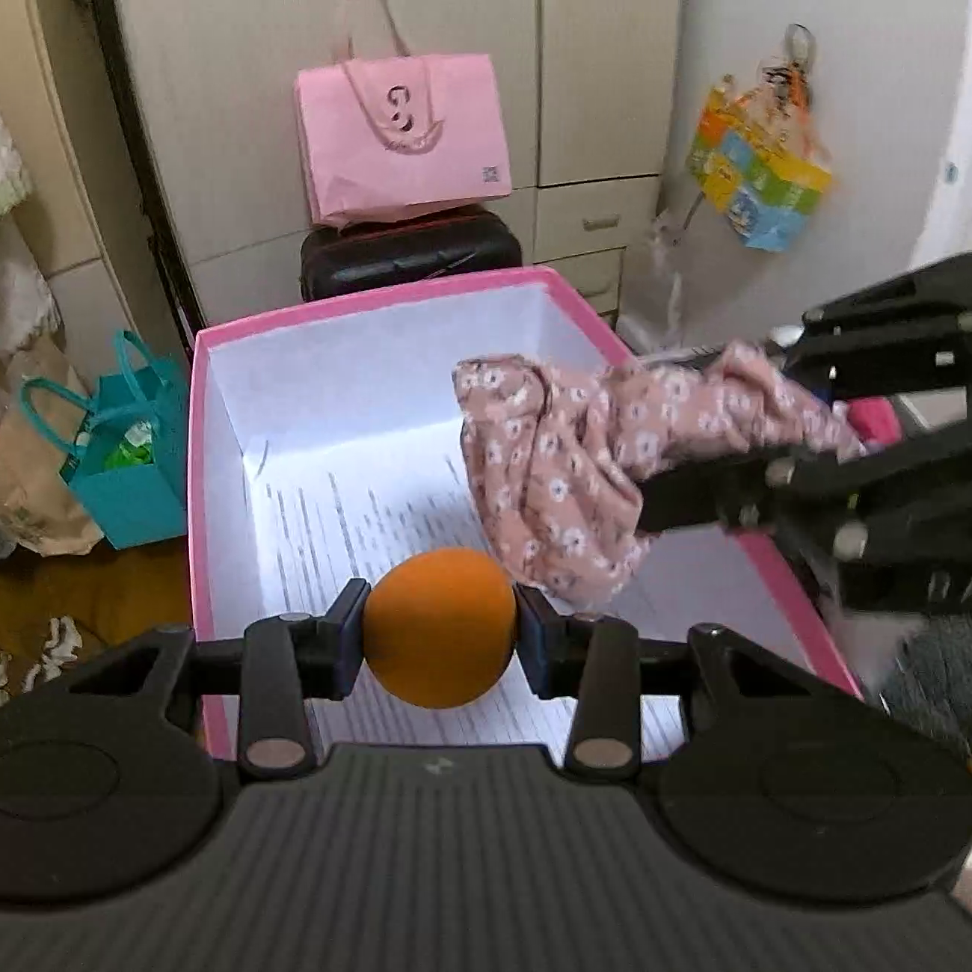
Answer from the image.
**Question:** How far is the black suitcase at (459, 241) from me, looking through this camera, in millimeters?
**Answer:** 836 millimeters

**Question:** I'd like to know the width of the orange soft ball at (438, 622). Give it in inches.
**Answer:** 1.4 inches

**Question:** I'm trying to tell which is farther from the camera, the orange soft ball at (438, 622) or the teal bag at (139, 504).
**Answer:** the teal bag

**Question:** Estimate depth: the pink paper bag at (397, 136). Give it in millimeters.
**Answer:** 749 millimeters

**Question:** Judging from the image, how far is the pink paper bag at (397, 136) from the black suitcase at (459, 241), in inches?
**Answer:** 7.7 inches

